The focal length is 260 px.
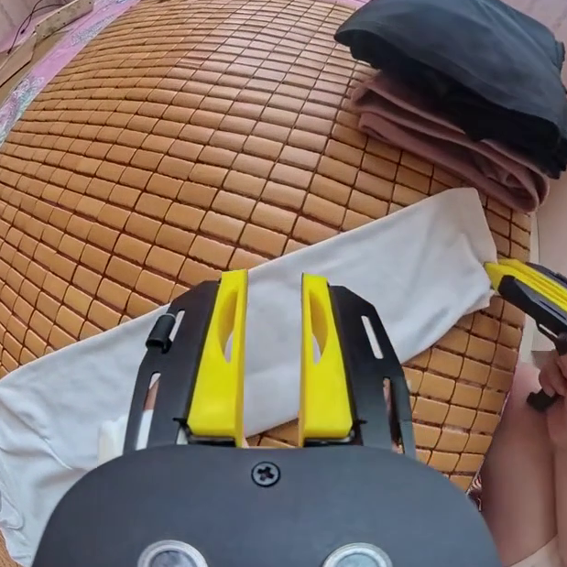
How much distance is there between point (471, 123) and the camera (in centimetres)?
18.7

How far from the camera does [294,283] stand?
231mm

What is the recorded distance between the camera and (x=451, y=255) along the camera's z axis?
217 millimetres

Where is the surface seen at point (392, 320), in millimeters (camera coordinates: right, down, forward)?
(93, 32, 209)

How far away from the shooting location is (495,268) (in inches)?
7.86

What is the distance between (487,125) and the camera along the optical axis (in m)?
0.177

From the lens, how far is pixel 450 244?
8.65 inches

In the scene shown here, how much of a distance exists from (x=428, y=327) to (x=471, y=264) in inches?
3.14

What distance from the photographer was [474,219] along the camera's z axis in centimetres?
22.2

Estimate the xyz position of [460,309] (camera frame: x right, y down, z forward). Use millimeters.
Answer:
(163, 25, 206)

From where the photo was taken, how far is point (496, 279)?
197mm

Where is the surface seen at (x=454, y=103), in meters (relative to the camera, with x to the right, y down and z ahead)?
(0.169, -0.173, 0.181)

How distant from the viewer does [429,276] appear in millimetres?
215
